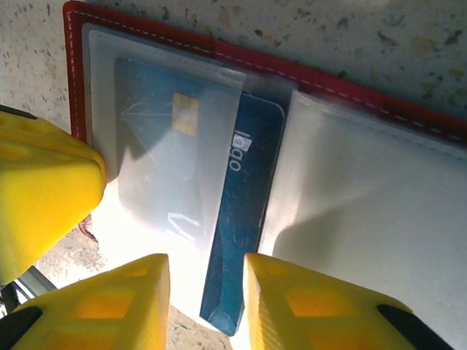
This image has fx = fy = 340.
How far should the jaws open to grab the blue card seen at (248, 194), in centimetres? 1.3
